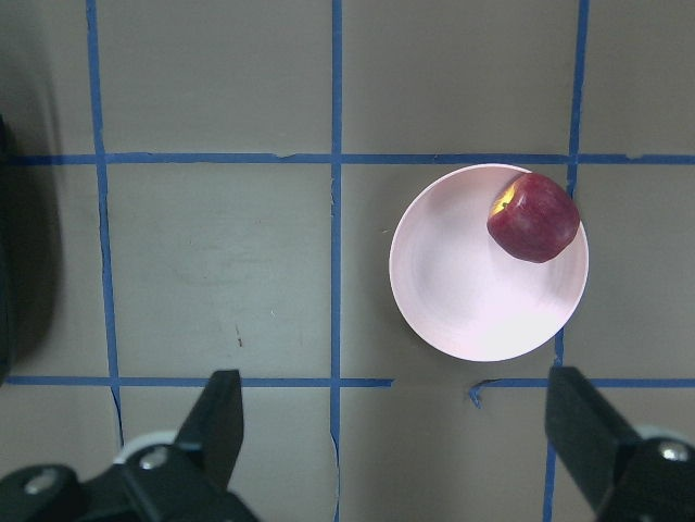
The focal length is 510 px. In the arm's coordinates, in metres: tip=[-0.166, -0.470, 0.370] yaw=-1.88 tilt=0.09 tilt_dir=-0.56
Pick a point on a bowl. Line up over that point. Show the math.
Bowl: pixel (481, 303)
Going straight down, the gripper lands at: (368, 253)
Gap right in the image ≈ 0.118 m
Gap up in the image ≈ -0.054 m
Image right, in the arm's axes = (cos(yaw), sin(yaw)) = (cos(-1.88), sin(-1.88)) = (-0.304, -0.953)
Image up, in the arm's axes = (-sin(yaw), cos(yaw)) = (0.953, -0.304)
Move = gap right × image right + gap up × image up = 0.118 × (-0.304, -0.953) + (-0.054) × (0.953, -0.304) = (-0.087, -0.096) m
Target = tip + move = (-0.166, -0.470) + (-0.087, -0.096) = (-0.253, -0.566) m
Length of the move = √((-0.087)² + (-0.096)²) = 0.130 m
Lined up already (within 0.02 m)? 0.130 ≥ 0.02, so no
